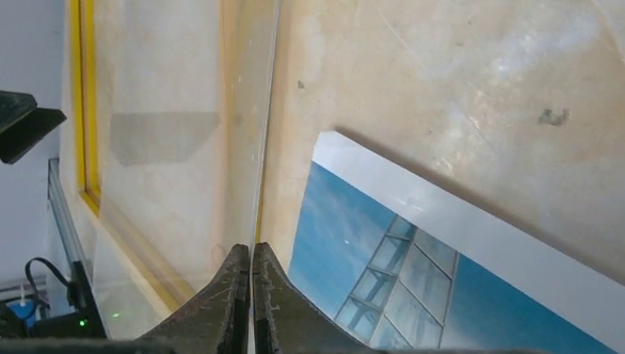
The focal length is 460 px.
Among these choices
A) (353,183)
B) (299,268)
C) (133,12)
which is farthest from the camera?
(133,12)

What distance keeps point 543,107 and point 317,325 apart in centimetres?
8.0

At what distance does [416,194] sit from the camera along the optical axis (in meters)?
0.15

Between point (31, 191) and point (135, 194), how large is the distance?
45.6 centimetres

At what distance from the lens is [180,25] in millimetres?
279

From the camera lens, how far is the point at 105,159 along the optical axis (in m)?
0.44

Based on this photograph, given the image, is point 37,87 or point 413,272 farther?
point 37,87

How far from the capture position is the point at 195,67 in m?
0.27

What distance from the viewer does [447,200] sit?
14.0cm

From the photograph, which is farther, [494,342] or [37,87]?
[37,87]

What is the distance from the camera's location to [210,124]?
259 millimetres

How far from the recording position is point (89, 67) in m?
0.45

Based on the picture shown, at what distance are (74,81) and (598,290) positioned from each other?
1.605 ft

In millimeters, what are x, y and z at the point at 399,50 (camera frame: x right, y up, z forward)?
(27, 41, 153)

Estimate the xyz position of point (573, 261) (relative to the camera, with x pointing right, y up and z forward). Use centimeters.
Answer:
(6.2, -2.0, 11.6)

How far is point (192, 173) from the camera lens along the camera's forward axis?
283 mm

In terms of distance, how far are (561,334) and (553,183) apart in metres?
0.04
